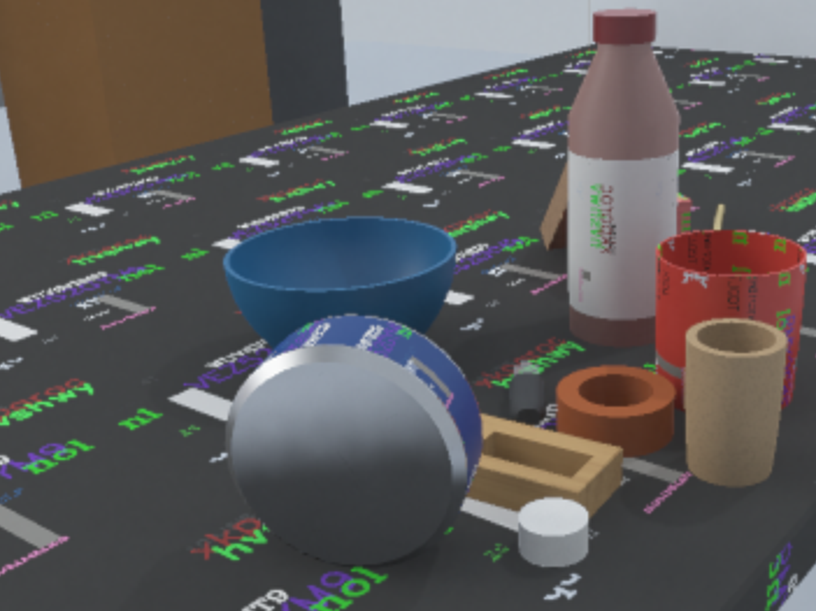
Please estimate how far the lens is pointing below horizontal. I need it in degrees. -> 21
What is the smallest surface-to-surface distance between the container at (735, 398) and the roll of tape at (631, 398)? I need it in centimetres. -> 1.1
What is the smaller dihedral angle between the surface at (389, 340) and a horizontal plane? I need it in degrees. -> 20
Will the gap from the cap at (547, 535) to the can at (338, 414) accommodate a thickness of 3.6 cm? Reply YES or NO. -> NO.
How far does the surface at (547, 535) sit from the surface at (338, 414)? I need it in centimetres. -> 8.4
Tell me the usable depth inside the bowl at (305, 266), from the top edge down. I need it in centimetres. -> 5.3
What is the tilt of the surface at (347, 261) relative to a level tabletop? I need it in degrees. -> 68
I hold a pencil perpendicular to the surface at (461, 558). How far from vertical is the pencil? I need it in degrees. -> 0
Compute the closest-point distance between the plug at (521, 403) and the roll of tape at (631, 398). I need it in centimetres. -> 0.5
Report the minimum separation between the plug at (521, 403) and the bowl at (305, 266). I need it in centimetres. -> 4.6
